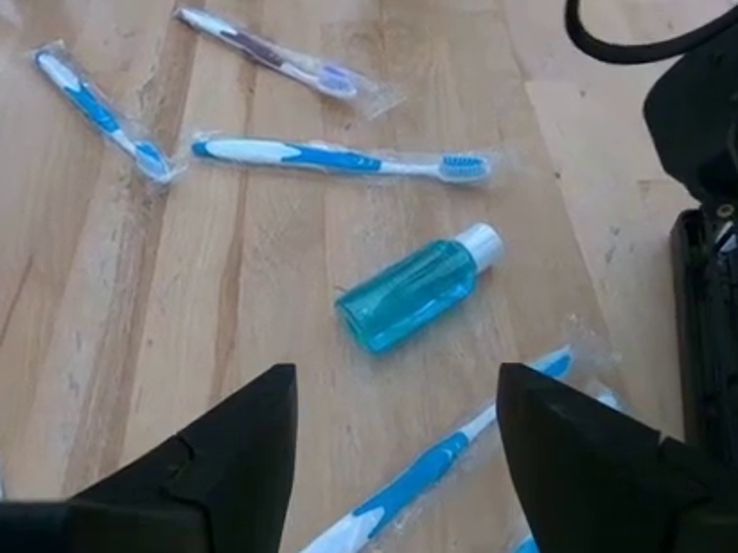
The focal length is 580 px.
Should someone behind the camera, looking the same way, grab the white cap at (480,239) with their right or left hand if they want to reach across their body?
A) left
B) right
A) left
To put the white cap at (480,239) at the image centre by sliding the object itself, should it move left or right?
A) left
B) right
A) left
